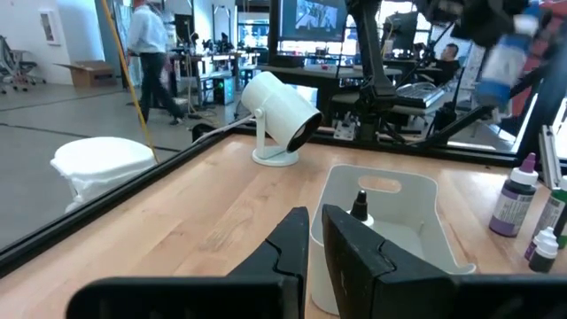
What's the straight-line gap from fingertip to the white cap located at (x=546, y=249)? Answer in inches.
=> The separation between the fingertips and the white cap located at (x=546, y=249) measures 15 inches.
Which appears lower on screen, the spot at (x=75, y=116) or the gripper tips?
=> The gripper tips are lower in the shot.
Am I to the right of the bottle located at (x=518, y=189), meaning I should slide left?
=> No.
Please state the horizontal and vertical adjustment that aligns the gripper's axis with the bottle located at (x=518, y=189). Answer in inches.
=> To line the gripper up with the bottle located at (x=518, y=189) in its own frame, it should move 12 inches to the right and 4 inches down.
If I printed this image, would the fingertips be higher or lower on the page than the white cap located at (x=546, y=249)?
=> In the image, the fingertips appear higher than the white cap located at (x=546, y=249).
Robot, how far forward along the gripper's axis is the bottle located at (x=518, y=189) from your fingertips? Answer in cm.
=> The gripper's remaining advance to be level with the bottle located at (x=518, y=189) is 25 centimetres.
